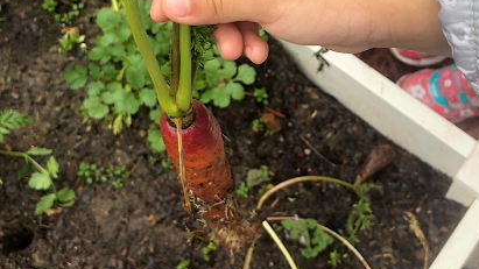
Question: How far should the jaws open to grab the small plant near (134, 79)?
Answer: 0.110 m

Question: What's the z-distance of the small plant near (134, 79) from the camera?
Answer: 0.660 m

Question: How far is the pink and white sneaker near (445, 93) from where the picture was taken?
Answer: 0.753 m

